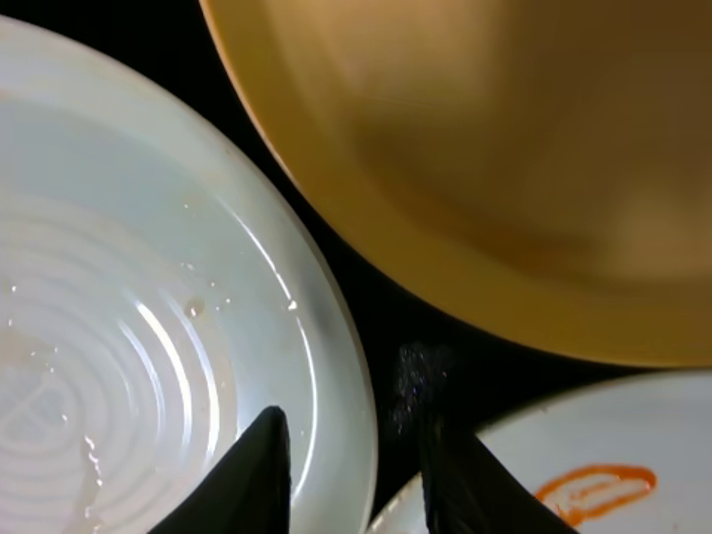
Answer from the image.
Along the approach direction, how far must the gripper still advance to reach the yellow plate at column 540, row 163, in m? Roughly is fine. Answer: 0.03 m
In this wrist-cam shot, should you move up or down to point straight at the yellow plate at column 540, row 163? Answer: up
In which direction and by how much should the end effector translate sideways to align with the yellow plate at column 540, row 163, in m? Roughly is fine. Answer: right: 0.04 m
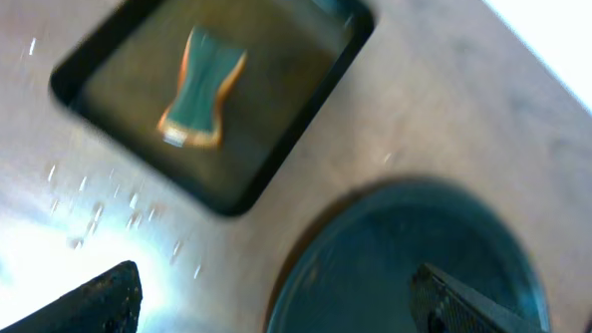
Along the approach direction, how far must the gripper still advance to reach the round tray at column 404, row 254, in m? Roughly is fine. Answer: 0.21 m
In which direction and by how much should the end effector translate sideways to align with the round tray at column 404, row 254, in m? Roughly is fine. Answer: right: 0.14 m
